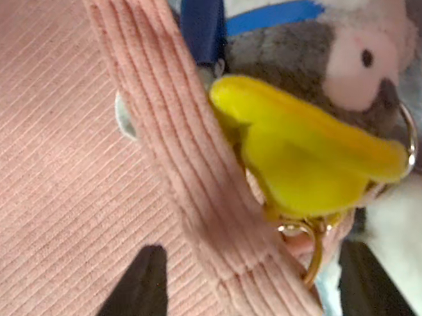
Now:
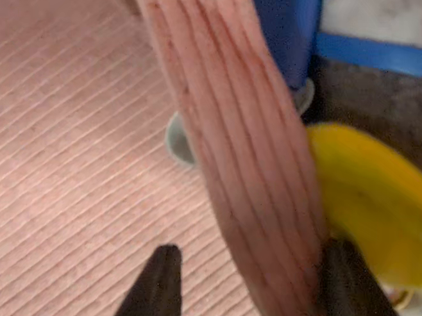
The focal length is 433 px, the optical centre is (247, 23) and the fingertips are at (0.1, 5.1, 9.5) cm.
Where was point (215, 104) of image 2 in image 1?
[135, 70]
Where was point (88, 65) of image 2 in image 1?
[85, 59]
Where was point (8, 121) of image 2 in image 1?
[33, 107]
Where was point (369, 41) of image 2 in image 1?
[244, 14]
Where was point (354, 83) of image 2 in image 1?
[241, 47]
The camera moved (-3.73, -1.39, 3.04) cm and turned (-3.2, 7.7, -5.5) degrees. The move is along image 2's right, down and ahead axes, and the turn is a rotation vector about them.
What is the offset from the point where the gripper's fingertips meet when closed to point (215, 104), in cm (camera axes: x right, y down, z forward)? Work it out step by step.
In image 1: (135, 70)
Lens distortion: small
Without the rotation = (135, 70) rotated by (3.2, -7.7, 5.5) degrees = (68, 33)
Shift in x = 68 - 215 = -147 px
Pixels from centre = 68 - 247 = -179 px
Depth = (focal length * move right - pixels from centre * move ahead) / shift = (433 * (-3.73) - (-179) * 3.04) / (-147) = (-1615.09 - (-544.16)) / (-147) = -1070.93 / (-147) = 7.3 cm
Right of the camera = (x - centre x) * depth / focal length = (215 - 247) * 7.3 / 433 = -0.5 cm
Down from the camera = (y - centre y) * depth / focal length = (104 - 23) * 7.3 / 433 = 1.4 cm
Offset = (right, down, depth) - fingertips = (-0.5, 1.4, 7.3) - (0.1, 5.1, 9.5) = (-0.6, -3.7, -2.2) cm
Is that point where the fingertips would close? no
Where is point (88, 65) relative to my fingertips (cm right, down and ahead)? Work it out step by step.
In image 1: (85, 59)
Lens distortion: small
Without the rotation = (85, 59) rotated by (3.2, -7.7, 5.5) degrees = (13, 17)
Shift in x = 13 - 88 = -75 px
Pixels from centre = 13 - 247 = -234 px
Depth = (focal length * move right - pixels from centre * move ahead) / shift = (433 * (-3.73) - (-234) * 3.04) / (-75) = (-1615.09 - (-711.36)) / (-75) = -903.73 / (-75) = 12.0 cm
Right of the camera = (x - centre x) * depth / focal length = (88 - 247) * 12.0 / 433 = -4.4 cm
Down from the camera = (y - centre y) * depth / focal length = (65 - 23) * 12.0 / 433 = 1.2 cm
Offset = (right, down, depth) - fingertips = (-4.4, 1.2, 12.0) - (0.1, 5.1, 9.5) = (-4.5, -3.9, 2.5) cm
Is that point where the fingertips would close? no
